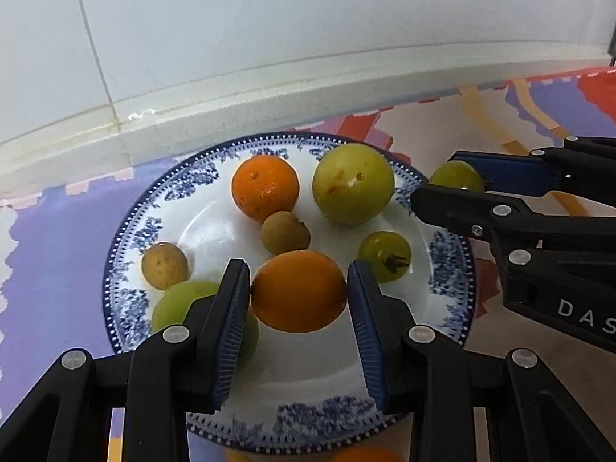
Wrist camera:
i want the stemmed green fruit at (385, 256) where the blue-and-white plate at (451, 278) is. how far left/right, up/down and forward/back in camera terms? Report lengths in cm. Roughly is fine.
4 cm right / 2 cm down / 0 cm forward
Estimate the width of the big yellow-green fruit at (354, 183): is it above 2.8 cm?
yes
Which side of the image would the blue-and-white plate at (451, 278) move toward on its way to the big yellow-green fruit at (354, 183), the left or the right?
left
